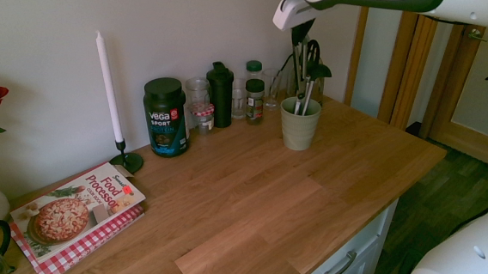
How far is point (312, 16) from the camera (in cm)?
79.9
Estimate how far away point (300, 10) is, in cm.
75.4
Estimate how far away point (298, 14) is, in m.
0.76
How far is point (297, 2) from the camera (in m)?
0.72
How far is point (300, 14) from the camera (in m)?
0.76
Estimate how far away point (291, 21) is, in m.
0.76
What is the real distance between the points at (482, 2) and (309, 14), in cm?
39.6
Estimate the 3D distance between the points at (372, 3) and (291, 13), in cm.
24.5
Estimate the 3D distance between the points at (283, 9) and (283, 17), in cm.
1.7
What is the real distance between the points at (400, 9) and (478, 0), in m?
0.09
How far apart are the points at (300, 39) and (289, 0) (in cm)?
17.1
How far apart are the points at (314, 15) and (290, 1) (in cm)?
10.5
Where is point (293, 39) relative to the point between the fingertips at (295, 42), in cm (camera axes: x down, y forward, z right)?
-0.7, -1.1, -0.9
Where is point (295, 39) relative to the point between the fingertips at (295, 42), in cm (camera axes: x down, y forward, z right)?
-0.3, -1.6, -0.6
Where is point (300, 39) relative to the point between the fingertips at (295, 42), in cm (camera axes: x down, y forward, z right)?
-0.2, -2.2, 0.6
